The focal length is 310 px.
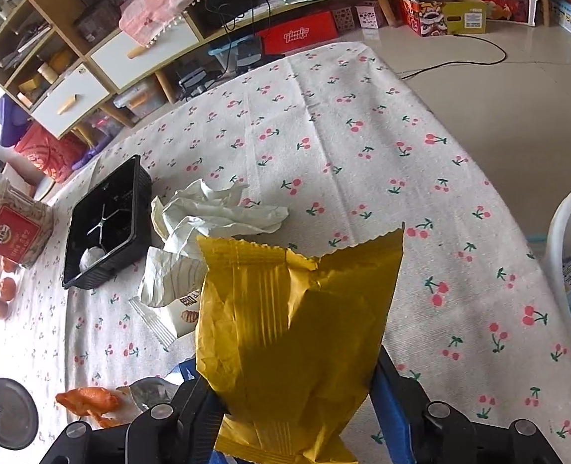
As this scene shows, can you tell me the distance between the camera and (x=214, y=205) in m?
0.197

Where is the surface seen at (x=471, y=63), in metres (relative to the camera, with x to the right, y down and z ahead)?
(0.538, -0.533, 0.698)

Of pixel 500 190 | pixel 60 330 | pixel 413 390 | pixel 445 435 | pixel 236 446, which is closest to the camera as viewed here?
pixel 445 435

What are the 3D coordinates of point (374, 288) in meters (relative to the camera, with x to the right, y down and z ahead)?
(0.024, 0.015, 0.081)

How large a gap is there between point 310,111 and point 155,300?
8.10 inches

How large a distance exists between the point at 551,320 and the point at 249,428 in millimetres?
176

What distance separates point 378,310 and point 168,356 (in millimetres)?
177

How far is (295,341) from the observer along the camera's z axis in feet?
0.266

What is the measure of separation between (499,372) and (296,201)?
0.575ft

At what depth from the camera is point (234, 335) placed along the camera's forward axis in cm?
8.4

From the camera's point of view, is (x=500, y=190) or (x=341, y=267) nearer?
(x=341, y=267)

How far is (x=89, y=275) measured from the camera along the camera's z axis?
24.3 cm

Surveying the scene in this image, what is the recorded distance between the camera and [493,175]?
51.4 cm

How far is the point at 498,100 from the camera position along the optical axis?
1.971 ft

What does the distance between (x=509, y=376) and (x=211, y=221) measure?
197 millimetres

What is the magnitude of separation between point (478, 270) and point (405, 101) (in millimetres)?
170

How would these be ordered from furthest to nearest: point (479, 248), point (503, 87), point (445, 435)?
1. point (503, 87)
2. point (479, 248)
3. point (445, 435)

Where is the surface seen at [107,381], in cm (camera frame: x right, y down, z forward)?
(-15.7, 12.2, 21.0)

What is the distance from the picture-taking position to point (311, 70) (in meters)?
0.305

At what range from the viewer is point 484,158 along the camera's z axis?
1.770 ft

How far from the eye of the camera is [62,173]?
3.968 ft

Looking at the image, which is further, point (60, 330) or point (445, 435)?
point (60, 330)

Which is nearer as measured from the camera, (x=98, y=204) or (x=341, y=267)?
(x=341, y=267)
